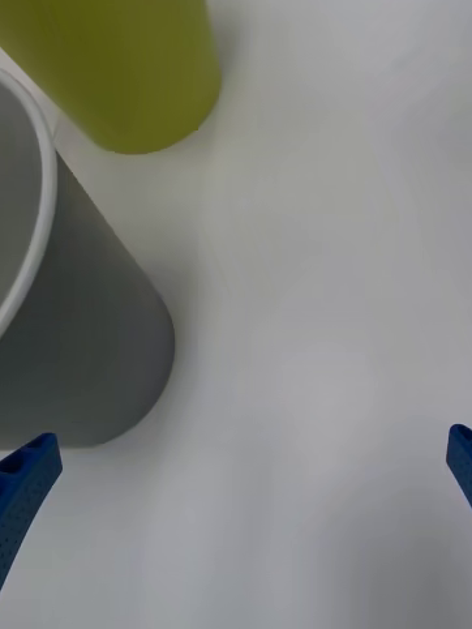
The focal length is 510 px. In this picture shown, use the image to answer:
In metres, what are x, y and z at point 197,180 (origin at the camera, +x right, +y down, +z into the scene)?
(-0.035, -0.124, 0.472)

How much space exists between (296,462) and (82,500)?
0.559 ft

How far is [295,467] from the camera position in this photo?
376mm

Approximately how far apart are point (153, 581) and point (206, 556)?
43mm

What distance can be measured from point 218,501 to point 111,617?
111 mm

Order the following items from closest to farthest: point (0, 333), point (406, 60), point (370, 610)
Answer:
point (0, 333), point (370, 610), point (406, 60)

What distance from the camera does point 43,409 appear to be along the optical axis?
27.8 cm

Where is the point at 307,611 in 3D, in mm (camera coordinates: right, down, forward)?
(48, 200, 346)

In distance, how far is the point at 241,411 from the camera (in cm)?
39.8

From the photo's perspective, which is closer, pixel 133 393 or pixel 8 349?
pixel 8 349

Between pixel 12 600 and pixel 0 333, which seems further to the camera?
pixel 12 600

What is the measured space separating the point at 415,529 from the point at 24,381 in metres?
0.27

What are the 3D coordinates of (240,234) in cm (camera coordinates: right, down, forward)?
(0.4, -7.0, 44.5)

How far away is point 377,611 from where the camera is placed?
0.34 meters

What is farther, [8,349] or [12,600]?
[12,600]

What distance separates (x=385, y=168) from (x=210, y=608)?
367 millimetres

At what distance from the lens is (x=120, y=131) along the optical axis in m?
0.46

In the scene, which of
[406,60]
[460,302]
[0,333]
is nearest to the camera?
[0,333]

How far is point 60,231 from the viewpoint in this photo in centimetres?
22.5

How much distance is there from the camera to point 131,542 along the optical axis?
389 mm

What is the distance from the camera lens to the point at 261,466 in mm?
382

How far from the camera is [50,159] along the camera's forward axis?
8.67 inches

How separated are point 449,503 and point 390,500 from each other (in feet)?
0.13
